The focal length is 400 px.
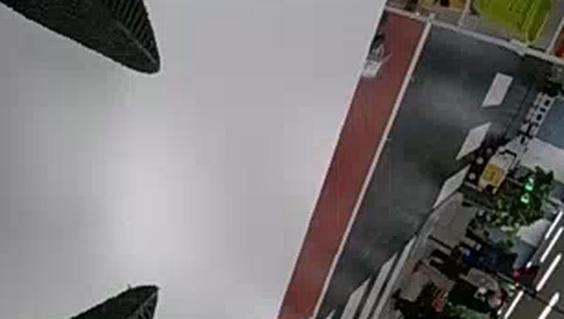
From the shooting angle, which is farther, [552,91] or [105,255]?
[552,91]

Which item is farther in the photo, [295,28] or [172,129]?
[295,28]

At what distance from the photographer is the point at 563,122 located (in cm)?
843.7

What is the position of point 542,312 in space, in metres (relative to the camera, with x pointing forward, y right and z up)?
(6.463, 4.594, -2.697)

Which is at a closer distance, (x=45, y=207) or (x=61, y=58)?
(x=61, y=58)

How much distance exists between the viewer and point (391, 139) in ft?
10.33

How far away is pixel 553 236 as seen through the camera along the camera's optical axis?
814.9 cm

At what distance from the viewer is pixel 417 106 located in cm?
326.8

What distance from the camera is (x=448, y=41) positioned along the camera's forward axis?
3195 millimetres

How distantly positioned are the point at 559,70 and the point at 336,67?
10.35m

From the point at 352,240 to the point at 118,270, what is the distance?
10.835 ft

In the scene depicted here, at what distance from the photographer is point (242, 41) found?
31.8cm

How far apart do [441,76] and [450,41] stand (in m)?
0.32

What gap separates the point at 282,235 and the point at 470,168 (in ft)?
25.45

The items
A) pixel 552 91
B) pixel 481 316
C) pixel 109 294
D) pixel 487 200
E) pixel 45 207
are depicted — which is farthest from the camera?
pixel 552 91

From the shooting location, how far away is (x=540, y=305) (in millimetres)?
6729

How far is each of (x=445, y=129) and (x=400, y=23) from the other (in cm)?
234.4

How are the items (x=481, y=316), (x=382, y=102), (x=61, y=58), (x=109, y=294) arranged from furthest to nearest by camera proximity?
(x=481, y=316) > (x=382, y=102) > (x=109, y=294) > (x=61, y=58)

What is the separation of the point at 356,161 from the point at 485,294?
18.364 ft

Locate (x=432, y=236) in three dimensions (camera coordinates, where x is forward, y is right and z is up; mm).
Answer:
(6895, 2701, -1391)

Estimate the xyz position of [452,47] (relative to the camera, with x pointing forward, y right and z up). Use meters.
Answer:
(3.310, 1.451, 0.959)

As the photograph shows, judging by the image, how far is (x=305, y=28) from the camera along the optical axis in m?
0.37

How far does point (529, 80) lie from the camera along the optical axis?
26.270ft
